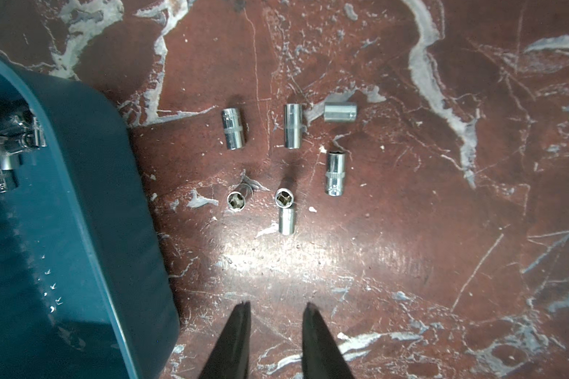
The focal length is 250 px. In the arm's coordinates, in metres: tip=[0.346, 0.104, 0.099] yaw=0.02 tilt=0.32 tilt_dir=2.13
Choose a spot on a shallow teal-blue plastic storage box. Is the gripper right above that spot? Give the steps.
Shallow teal-blue plastic storage box: pixel (53, 318)
Spot straight below the gripper: (294, 230)
Error right in the picture ≈ -0.234 m
Error up in the picture ≈ -0.107 m
Picture right, in the arm's axes = (cos(yaw), sin(yaw)) = (cos(0.02), sin(0.02)) = (1.000, 0.020)
Picture up, in the arm's axes = (-sin(yaw), cos(yaw)) = (-0.020, 1.000)
Move = error right × picture right + error up × picture up = -0.234 × (1.000, 0.020) + (-0.107) × (-0.020, 1.000) = (-0.232, -0.112) m
Goal = tip + move = (0.346, 0.104) + (-0.232, -0.112) = (0.114, -0.008) m
Distance to move = √((-0.232)² + (-0.112)²) = 0.258 m
Lined up (within 0.02 m)? 0.258 ≥ 0.02, so no
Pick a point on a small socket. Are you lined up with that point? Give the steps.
Small socket: pixel (283, 195)
Spot straight below the gripper: (294, 230)
Error right in the picture ≈ -0.006 m
Error up in the picture ≈ 0.026 m
Picture right, in the arm's axes = (cos(yaw), sin(yaw)) = (cos(0.02), sin(0.02)) = (1.000, 0.020)
Picture up, in the arm's axes = (-sin(yaw), cos(yaw)) = (-0.020, 1.000)
Move = error right × picture right + error up × picture up = -0.006 × (1.000, 0.020) + 0.026 × (-0.020, 1.000) = (-0.007, 0.026) m
Goal = tip + move = (0.346, 0.104) + (-0.007, 0.026) = (0.339, 0.130) m
Distance to move = √((-0.007)² + 0.026²) = 0.027 m
Lined up (within 0.02 m)? 0.027 ≥ 0.02, so no
